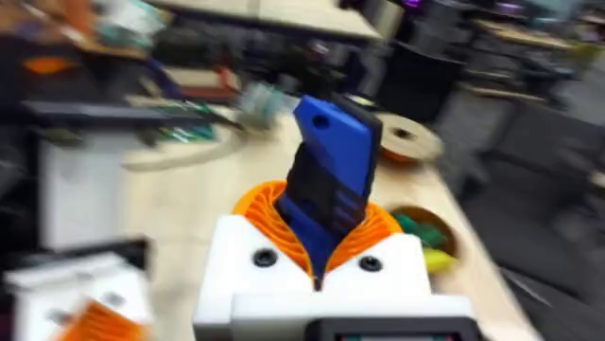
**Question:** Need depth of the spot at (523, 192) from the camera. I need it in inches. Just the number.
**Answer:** 59

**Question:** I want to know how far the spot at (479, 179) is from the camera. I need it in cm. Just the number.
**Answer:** 150

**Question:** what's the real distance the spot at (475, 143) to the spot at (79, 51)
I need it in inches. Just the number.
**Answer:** 107

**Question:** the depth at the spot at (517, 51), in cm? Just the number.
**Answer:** 391

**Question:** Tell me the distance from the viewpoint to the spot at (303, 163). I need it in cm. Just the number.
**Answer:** 17

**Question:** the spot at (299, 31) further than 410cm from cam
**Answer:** No.

